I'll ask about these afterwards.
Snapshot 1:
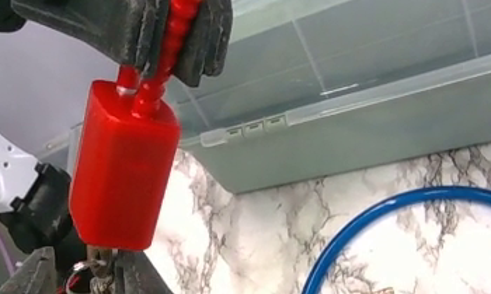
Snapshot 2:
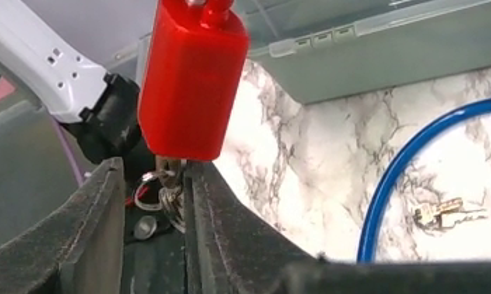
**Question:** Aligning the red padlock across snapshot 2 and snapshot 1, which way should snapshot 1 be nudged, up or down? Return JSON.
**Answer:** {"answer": "up"}

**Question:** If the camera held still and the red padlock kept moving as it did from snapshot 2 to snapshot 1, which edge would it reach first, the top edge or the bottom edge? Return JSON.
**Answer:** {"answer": "the bottom edge"}

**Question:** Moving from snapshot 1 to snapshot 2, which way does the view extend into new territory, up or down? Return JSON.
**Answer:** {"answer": "down"}

